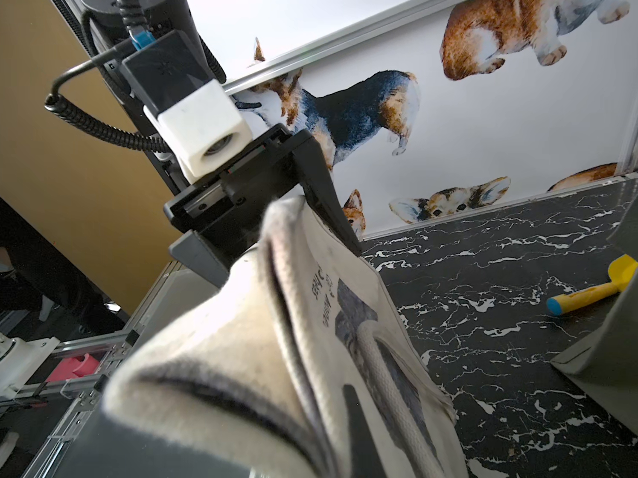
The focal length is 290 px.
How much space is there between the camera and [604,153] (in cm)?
59.5

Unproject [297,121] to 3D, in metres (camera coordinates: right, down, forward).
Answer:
(-0.048, -0.246, 0.644)

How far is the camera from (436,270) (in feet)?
1.902

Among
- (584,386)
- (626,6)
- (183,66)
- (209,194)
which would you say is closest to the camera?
(183,66)

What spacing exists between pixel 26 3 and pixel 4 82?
23.0 cm

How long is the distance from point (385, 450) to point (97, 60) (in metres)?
0.230

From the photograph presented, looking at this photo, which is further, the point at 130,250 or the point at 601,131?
the point at 130,250

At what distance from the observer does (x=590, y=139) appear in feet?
1.911

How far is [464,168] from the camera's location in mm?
656

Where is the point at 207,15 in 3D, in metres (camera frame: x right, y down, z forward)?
(-0.208, -0.391, 0.544)

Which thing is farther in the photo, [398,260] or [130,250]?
[130,250]

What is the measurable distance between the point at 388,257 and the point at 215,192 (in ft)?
1.717

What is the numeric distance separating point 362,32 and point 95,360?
0.939 m

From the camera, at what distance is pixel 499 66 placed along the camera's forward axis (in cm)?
53.1

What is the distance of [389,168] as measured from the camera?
2.238 feet

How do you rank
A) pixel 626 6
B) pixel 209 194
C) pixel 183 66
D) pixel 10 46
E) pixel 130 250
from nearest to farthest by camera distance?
pixel 183 66
pixel 209 194
pixel 626 6
pixel 10 46
pixel 130 250

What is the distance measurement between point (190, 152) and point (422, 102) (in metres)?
0.586

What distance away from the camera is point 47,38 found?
70.9cm

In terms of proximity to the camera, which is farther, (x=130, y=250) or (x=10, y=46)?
(x=130, y=250)

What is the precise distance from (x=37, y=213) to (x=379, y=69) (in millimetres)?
1221

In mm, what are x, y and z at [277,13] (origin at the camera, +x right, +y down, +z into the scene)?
(-75, -387, 526)

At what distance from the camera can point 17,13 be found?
68.5 cm

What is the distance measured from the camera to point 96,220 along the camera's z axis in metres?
1.023
